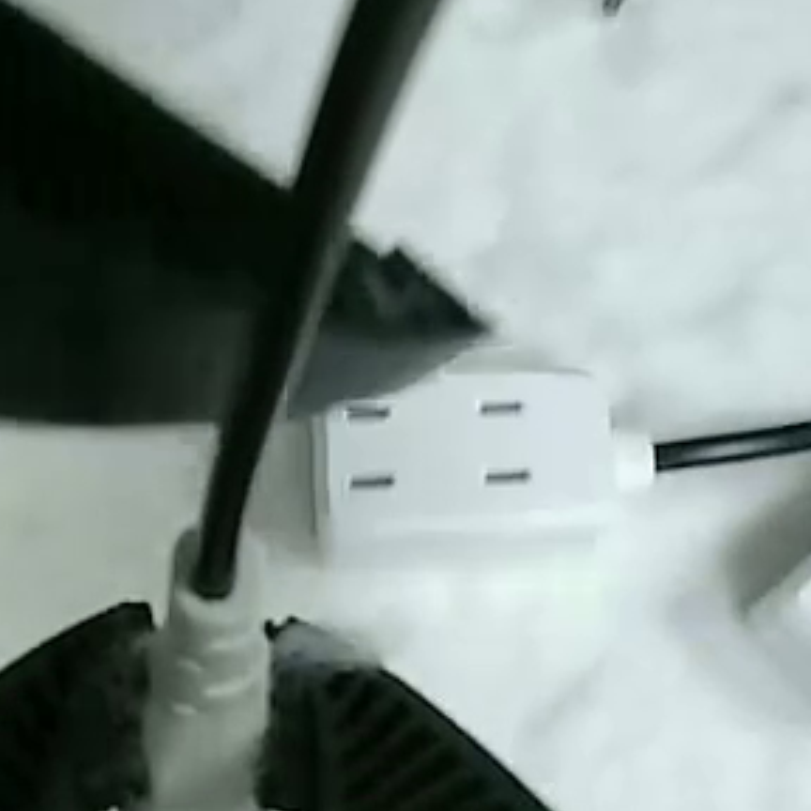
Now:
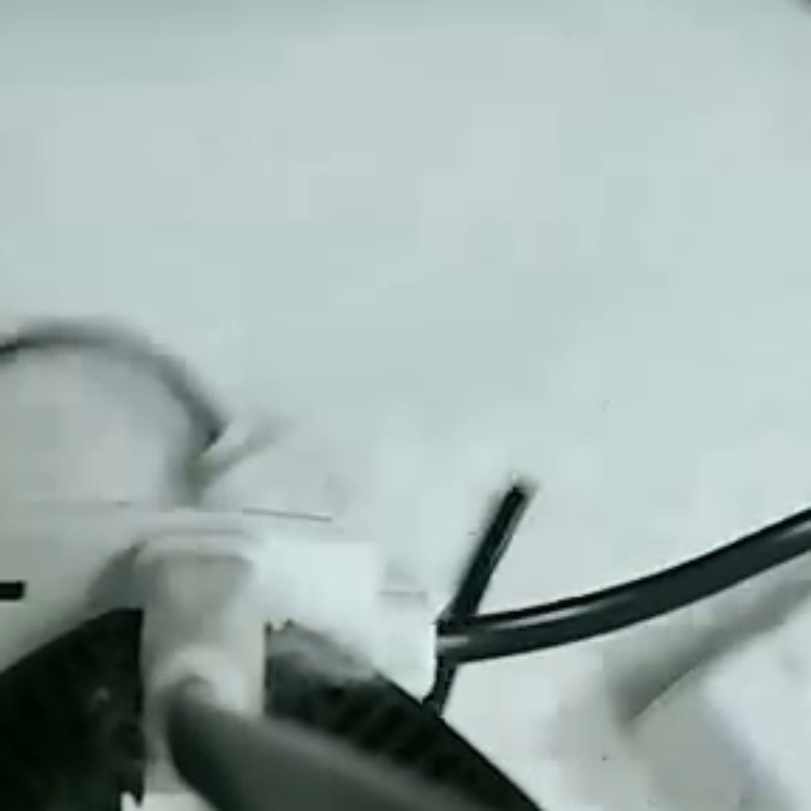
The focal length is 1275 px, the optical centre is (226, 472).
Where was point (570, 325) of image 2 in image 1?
out of view
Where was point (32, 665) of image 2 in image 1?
on the gripper
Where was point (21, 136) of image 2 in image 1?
out of view
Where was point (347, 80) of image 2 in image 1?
out of view
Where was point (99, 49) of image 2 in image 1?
out of view
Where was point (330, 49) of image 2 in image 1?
out of view
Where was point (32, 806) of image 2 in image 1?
on the gripper
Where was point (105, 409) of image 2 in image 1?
out of view
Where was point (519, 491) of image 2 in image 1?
out of view
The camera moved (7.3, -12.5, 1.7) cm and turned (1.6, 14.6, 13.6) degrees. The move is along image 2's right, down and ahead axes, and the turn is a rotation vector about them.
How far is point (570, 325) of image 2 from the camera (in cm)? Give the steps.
Same point in image 1: out of view, so can't triangulate
Estimated depth ≈ 29.7 cm
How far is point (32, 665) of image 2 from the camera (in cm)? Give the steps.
Same point in image 1: it moves with the camera, so can't triangulate
Estimated depth ≈ 12.4 cm
